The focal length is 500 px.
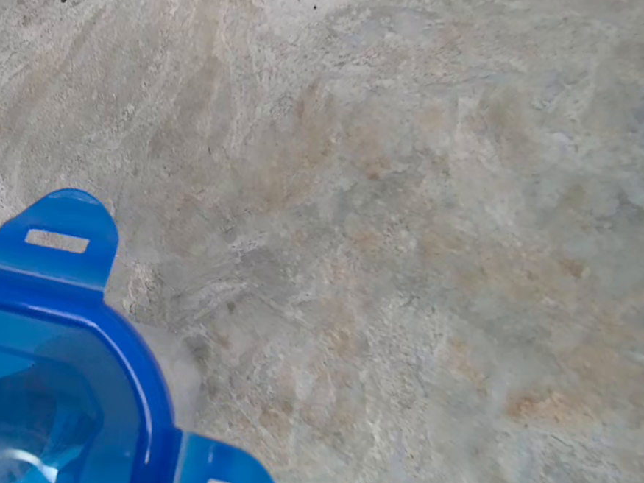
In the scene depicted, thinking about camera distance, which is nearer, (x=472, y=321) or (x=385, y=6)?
(x=472, y=321)

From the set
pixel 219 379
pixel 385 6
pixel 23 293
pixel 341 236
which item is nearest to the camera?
pixel 23 293

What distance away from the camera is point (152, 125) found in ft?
0.894

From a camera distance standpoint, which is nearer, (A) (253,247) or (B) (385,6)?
(A) (253,247)

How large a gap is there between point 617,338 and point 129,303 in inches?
9.03

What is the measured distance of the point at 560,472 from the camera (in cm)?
26.9

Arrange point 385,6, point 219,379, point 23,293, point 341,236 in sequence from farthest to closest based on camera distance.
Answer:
point 385,6 > point 341,236 > point 219,379 > point 23,293

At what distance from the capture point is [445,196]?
285mm

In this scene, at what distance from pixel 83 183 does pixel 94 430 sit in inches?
7.29

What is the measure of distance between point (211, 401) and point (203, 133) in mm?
137

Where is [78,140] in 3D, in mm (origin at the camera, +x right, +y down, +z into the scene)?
(-139, -57, 265)

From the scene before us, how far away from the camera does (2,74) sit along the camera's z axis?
26.4 centimetres

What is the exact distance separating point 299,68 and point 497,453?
202 mm

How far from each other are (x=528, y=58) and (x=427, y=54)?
46mm

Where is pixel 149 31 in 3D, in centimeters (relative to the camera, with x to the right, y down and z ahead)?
(-10.0, -11.7, 28.2)

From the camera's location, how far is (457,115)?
0.963ft

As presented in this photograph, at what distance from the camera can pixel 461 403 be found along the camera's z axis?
0.268 meters

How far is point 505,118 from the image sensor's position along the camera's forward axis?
0.296m

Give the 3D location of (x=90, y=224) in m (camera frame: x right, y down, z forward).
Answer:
(-0.061, -0.005, 0.122)

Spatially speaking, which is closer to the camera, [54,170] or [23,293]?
[23,293]

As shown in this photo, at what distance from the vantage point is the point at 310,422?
0.256 meters

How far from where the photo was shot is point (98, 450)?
4.34 inches

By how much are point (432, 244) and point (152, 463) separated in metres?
0.197
